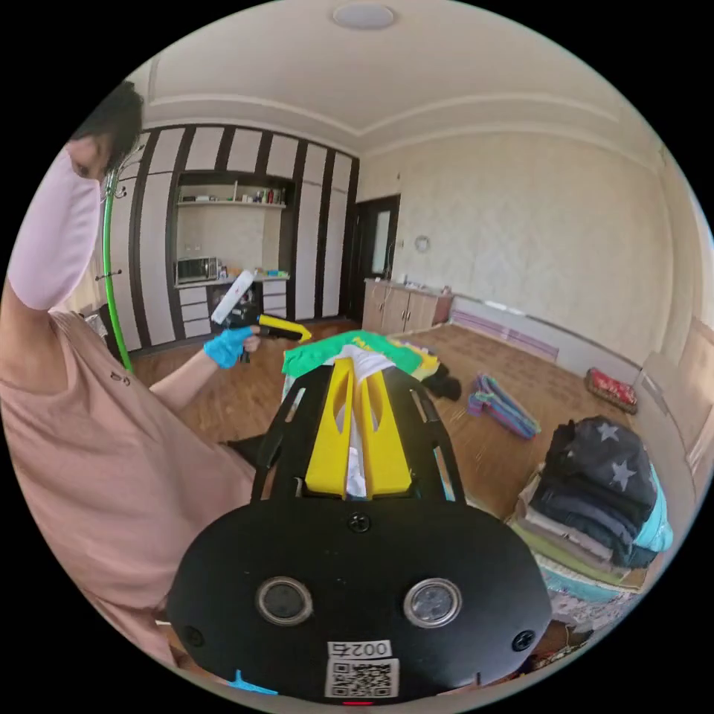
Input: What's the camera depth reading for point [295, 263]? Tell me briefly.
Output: Somewhere near 3.53 m.
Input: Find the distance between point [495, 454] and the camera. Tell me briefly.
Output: It's about 0.69 m away.
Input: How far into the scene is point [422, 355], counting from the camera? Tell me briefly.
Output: About 1.24 m from the camera.
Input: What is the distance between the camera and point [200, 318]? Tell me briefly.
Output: Estimated at 2.78 m.
